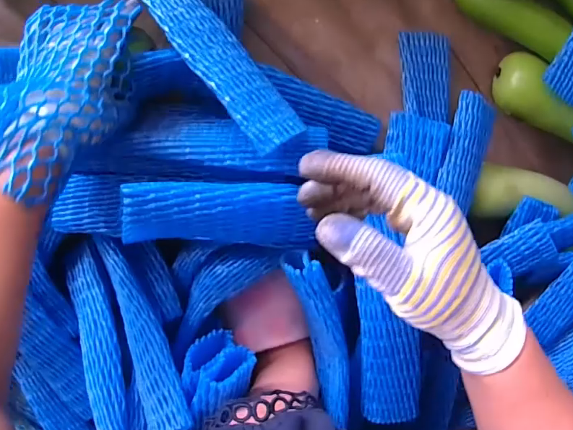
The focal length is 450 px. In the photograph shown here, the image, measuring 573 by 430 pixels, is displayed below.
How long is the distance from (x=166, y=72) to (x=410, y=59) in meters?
0.236

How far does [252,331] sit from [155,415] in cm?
12.6

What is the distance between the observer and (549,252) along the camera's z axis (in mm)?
386

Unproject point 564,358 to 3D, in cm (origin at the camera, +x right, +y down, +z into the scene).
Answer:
(30.9, 16.3, 40.7)

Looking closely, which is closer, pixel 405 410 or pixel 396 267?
pixel 396 267

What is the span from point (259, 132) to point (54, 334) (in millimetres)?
270

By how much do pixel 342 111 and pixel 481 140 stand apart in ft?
0.446

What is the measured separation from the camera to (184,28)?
33.4 centimetres

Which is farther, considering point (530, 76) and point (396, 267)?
point (530, 76)

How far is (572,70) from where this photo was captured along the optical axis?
0.344 m

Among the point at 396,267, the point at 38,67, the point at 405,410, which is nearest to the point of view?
the point at 396,267

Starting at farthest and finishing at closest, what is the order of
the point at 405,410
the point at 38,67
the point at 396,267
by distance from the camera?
the point at 405,410, the point at 38,67, the point at 396,267

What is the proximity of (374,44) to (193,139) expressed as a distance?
0.212 meters

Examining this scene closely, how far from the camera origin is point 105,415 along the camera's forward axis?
0.331 meters

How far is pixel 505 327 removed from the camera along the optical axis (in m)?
0.232

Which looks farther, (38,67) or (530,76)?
(530,76)

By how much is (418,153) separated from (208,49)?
0.683 feet

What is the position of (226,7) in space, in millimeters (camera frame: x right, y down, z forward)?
(-56, -195, 384)

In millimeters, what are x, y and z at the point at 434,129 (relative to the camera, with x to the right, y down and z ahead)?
(144, -82, 408)

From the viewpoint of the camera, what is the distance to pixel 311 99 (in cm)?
39.0

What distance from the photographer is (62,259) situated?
42.1 centimetres

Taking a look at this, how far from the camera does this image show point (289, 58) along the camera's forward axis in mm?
425

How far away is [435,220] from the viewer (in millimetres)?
224
